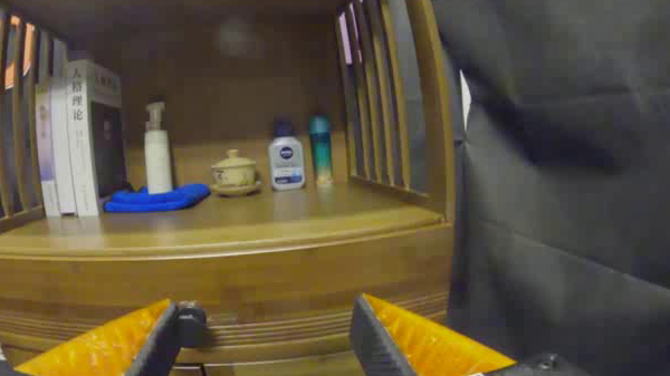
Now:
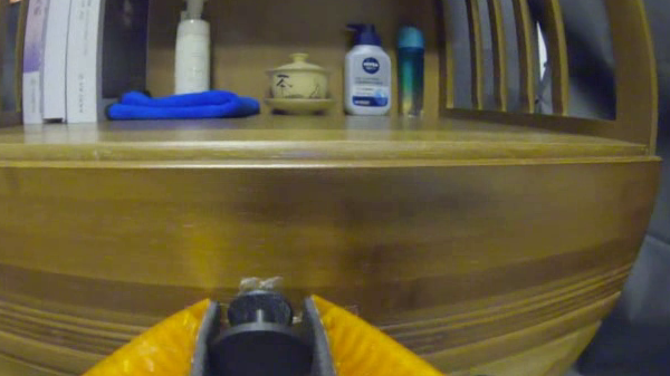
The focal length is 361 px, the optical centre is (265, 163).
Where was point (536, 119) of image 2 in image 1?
[393, 191]
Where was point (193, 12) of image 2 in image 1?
[154, 123]
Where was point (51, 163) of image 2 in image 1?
[96, 258]
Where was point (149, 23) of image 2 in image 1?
[123, 131]
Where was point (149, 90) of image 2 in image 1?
[129, 183]
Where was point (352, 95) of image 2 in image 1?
[274, 176]
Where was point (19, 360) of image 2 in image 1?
hidden
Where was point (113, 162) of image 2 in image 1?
[131, 257]
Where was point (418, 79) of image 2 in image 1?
[328, 155]
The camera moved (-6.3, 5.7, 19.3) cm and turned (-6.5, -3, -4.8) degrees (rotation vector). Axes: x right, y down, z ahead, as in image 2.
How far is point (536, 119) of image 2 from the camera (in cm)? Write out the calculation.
Match in image 1: (393, 191)
Lens distortion: too large to triangulate
Depth by eye ≈ 27.0 cm
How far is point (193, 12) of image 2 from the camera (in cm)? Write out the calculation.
Match in image 1: (154, 123)
Lens distortion: too large to triangulate
Depth by eye ≈ 42.8 cm
